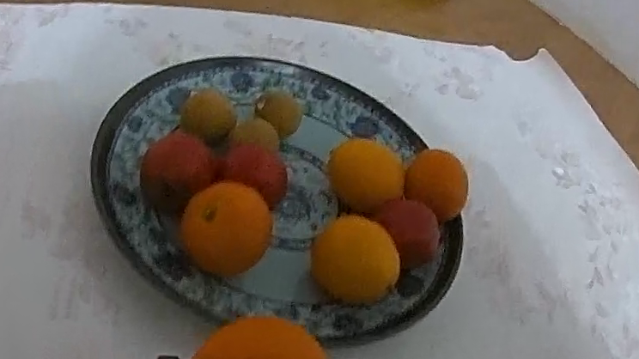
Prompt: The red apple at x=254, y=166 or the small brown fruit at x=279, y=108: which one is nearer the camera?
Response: red apple

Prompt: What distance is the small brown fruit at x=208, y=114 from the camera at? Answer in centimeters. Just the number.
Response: 24.0

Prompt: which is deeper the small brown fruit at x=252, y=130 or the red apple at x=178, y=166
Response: small brown fruit

